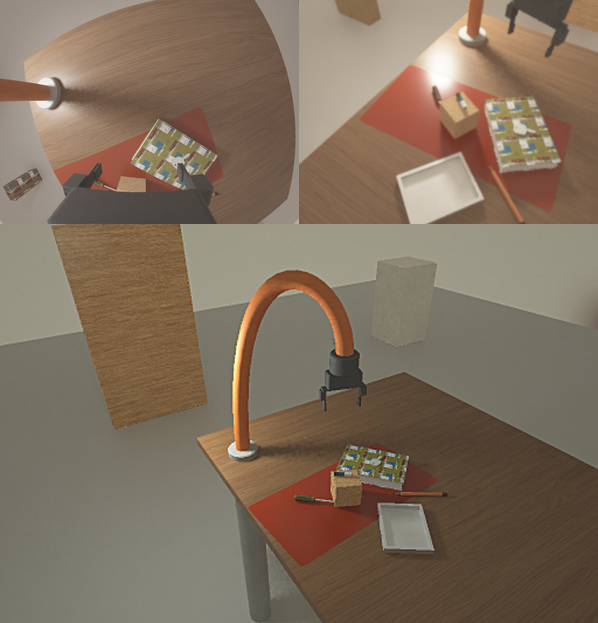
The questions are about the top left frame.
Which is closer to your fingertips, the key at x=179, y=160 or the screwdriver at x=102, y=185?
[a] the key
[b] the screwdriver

a

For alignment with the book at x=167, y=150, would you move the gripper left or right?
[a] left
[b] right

b

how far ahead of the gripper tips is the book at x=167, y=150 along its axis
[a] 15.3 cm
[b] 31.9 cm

a

